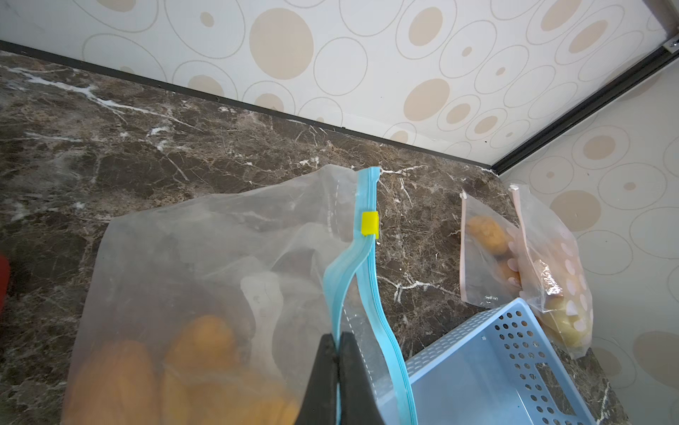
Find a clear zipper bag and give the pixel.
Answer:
[220, 257]

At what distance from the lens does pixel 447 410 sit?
33.5 centimetres

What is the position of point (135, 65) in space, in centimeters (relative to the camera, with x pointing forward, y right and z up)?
(37.8, -32.1, 21.8)

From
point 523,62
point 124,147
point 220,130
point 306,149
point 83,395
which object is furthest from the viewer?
point 523,62

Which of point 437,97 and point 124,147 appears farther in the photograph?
point 437,97

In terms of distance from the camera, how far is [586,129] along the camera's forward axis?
0.639 metres

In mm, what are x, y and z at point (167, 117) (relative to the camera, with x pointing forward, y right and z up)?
(357, -254, 132)

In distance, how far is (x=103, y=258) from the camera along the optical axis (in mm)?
249

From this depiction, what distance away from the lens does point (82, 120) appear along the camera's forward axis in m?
0.303

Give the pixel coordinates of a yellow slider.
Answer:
(369,223)

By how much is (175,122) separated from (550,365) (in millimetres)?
669

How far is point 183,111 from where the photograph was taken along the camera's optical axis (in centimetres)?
37.2

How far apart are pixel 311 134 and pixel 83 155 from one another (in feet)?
1.070

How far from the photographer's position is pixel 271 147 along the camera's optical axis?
41.5cm

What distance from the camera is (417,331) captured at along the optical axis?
0.375 m

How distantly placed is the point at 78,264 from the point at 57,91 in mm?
227

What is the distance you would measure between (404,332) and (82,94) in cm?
54.8

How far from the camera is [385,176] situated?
1.690 ft

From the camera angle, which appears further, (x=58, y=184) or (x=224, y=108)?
(x=224, y=108)
